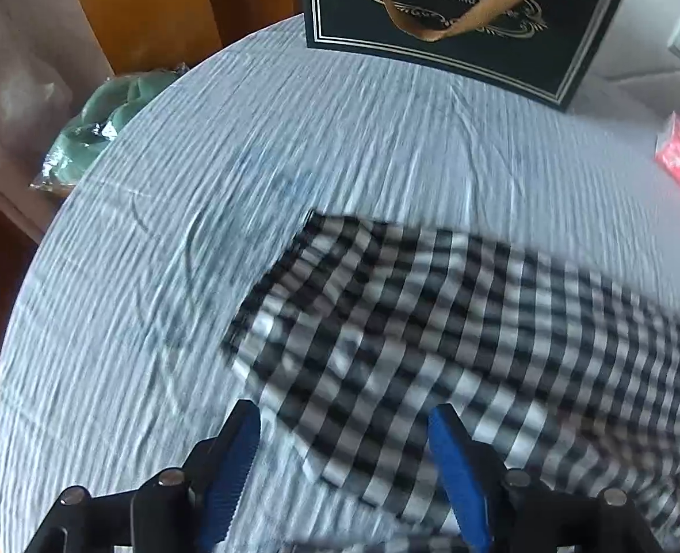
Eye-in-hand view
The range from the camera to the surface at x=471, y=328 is 19.5 centimeters.
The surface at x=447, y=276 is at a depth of 21.0 centimeters.
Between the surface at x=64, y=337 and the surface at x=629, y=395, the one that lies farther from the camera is the surface at x=64, y=337.
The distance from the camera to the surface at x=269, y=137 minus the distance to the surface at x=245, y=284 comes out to 5.3 centimeters.
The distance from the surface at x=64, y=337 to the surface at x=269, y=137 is 22.2 centimeters.
